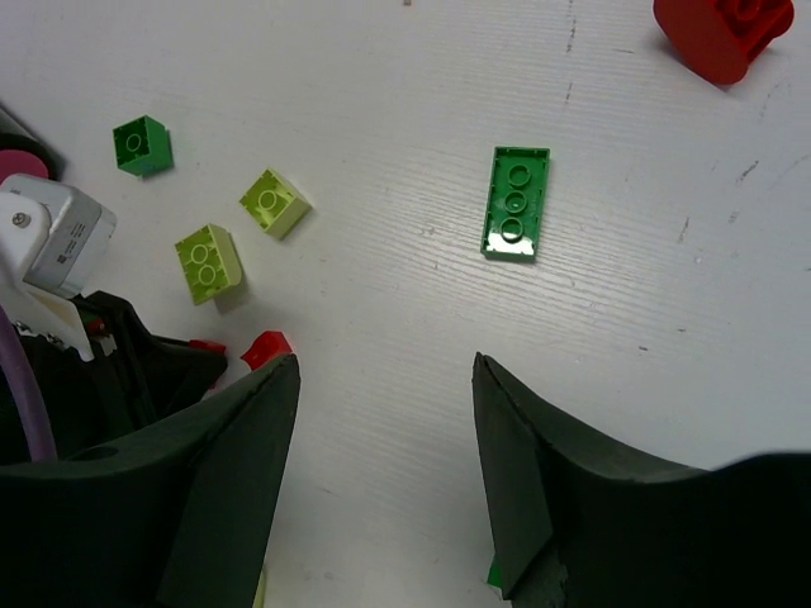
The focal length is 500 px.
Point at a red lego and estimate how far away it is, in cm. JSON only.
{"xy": [271, 345], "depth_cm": 32.4}
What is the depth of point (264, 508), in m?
0.114
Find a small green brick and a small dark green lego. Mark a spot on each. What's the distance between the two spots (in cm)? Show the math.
Small green brick: at (207, 253), depth ≈ 33.4 cm
Small dark green lego: at (511, 234), depth ≈ 29.1 cm
Difference in the image plane ≈ 19.6 cm
Depth difference = 33.4 − 29.1 = 4.3 cm
Straight-line distance = √(difference in the image plane² + depth difference²) = √(19.6² + 4.3²) = 20.1 cm
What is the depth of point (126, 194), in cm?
38.5
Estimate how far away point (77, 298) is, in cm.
22.7
